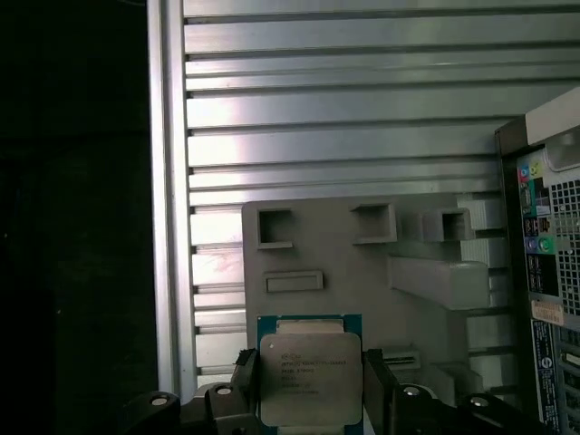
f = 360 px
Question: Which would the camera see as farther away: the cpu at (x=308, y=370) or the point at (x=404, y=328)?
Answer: the point at (x=404, y=328)

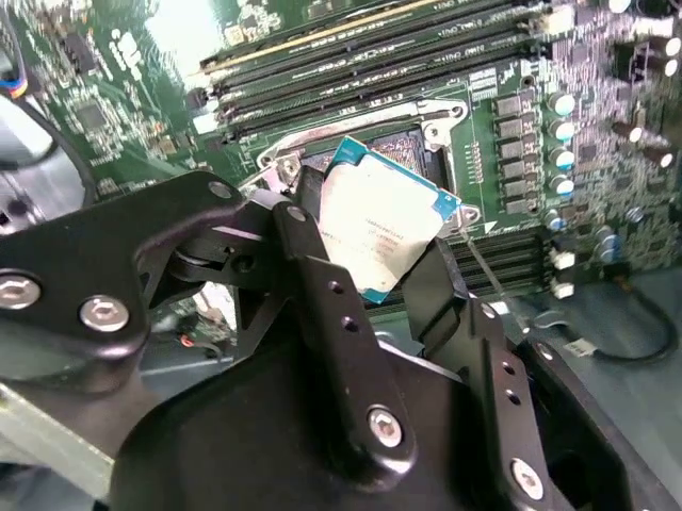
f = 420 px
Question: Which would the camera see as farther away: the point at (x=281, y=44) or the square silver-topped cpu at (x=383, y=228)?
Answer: the point at (x=281, y=44)

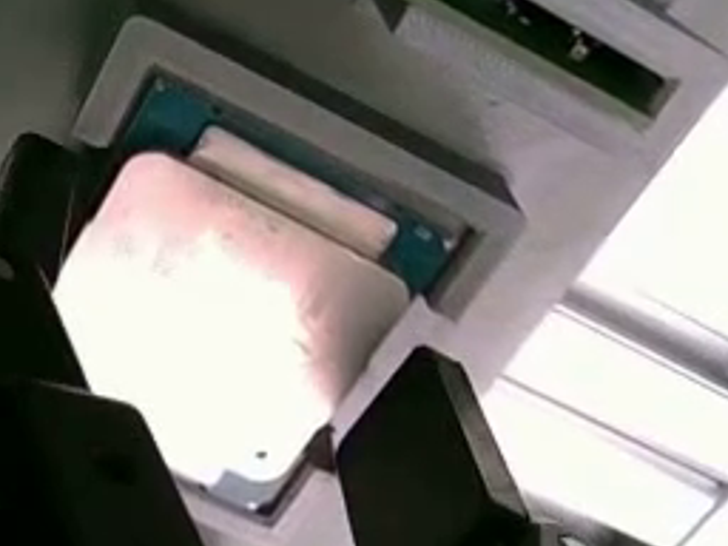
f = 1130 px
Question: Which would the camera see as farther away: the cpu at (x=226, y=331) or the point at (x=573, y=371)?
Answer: the point at (x=573, y=371)

